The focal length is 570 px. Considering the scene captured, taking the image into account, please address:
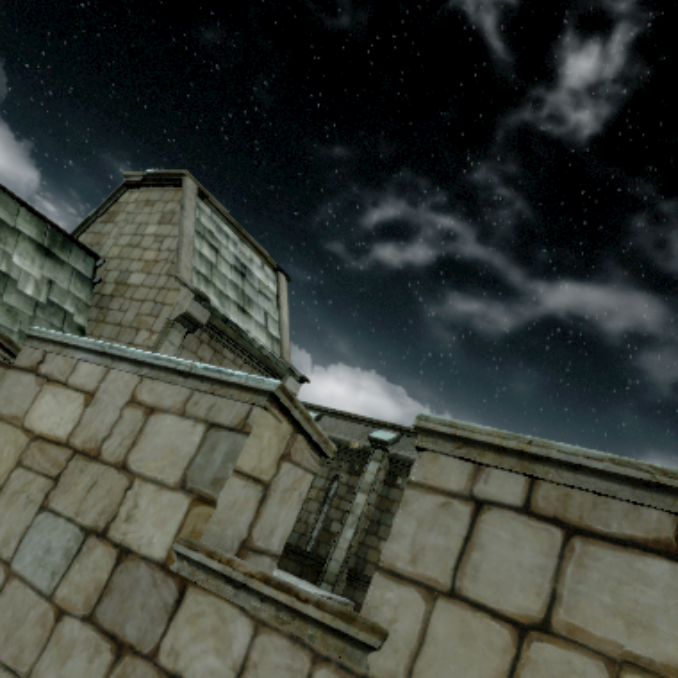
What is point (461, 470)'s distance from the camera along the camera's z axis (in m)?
2.20

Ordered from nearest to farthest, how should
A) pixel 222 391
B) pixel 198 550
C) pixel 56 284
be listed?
pixel 198 550 < pixel 222 391 < pixel 56 284

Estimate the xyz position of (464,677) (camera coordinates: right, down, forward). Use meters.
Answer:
(0.43, 1.14, 1.83)

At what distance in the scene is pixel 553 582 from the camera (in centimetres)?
183

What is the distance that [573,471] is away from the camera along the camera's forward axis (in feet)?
6.47

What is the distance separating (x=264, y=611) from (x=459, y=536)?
86 centimetres

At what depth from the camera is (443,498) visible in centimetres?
218

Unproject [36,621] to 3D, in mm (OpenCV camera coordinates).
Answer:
(-1469, 1401, 2913)

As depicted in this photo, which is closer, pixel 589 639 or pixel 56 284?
pixel 589 639

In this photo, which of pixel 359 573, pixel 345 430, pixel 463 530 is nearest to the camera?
pixel 463 530

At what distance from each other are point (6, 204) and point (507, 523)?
1421cm

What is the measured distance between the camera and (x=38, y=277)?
1336 centimetres

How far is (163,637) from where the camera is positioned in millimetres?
2512

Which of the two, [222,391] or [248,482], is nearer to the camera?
[248,482]

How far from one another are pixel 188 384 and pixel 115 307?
1156 cm

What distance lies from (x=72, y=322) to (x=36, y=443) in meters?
11.0

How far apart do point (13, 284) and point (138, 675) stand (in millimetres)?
12060

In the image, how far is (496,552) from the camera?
1974mm

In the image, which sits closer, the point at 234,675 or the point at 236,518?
the point at 234,675

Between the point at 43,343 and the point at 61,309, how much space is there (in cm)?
1032

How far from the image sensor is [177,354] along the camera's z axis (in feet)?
42.2

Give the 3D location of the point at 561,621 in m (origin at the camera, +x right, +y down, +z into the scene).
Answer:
(0.73, 0.93, 1.76)

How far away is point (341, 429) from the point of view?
61.7 ft
